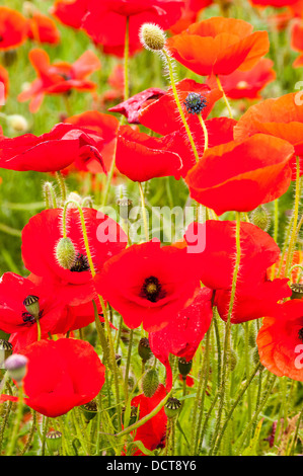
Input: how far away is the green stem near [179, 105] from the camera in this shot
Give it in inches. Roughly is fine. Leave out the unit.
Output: 27
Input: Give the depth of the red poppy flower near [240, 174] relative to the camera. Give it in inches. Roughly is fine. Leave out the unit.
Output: 24
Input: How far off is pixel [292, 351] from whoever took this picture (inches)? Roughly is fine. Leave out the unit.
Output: 28
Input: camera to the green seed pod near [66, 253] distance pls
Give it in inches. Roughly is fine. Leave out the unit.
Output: 27
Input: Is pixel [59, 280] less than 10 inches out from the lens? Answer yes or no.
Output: no
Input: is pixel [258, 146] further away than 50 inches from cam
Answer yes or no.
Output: no
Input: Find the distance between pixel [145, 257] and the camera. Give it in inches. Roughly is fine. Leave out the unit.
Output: 27
